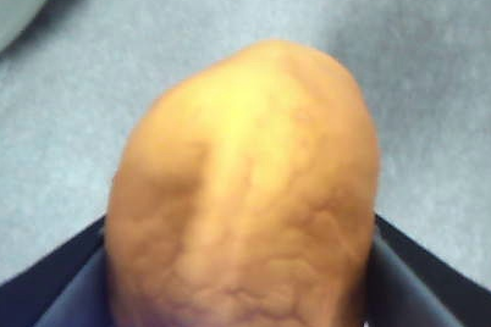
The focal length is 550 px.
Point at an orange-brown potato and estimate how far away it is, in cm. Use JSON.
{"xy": [240, 221], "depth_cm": 8.8}
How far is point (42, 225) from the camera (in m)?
0.26
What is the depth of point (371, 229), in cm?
11.0
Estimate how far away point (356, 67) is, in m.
0.24
